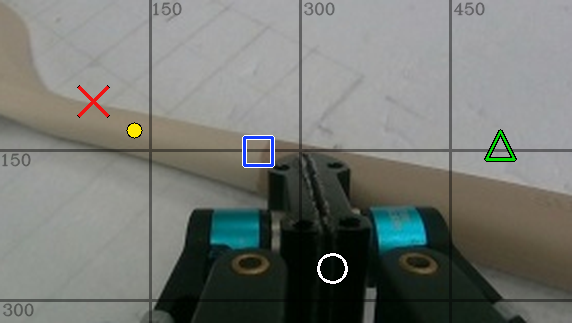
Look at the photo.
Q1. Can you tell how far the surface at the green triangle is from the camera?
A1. 12.6 centimetres

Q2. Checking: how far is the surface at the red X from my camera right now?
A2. 14.1 centimetres

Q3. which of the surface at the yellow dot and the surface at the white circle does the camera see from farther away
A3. the surface at the yellow dot

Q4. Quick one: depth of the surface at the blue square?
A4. 10.1 centimetres

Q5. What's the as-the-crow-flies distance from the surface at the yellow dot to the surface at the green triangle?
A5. 10.2 centimetres

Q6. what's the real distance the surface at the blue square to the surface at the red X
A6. 7.1 centimetres

